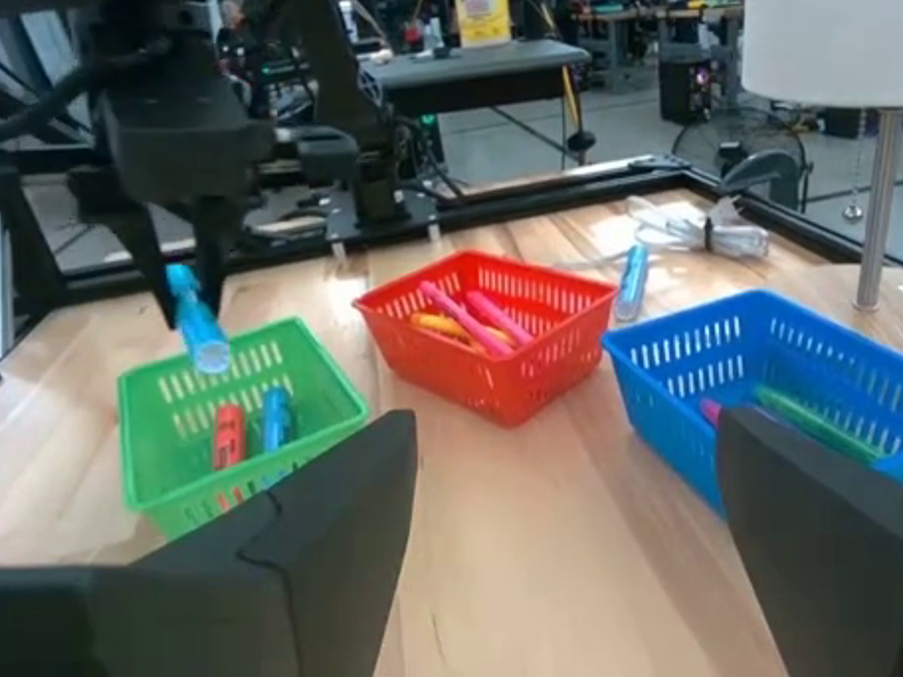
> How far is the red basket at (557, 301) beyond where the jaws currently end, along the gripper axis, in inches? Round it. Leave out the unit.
13
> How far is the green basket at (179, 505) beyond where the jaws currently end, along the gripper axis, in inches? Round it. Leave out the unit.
6
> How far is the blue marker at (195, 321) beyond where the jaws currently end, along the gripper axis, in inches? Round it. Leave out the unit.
8
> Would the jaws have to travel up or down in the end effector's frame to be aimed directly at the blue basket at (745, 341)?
down
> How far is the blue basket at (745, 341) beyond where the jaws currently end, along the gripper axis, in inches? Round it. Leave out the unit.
10
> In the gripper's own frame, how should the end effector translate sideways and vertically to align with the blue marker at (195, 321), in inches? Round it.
left 7, down 2
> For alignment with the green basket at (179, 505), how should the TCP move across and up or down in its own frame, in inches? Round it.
left 6, down 5
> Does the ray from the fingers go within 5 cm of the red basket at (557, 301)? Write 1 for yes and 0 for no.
0
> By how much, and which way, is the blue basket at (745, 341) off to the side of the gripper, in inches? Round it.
right 5
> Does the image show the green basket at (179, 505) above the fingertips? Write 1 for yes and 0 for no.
0
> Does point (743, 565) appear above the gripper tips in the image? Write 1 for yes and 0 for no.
0
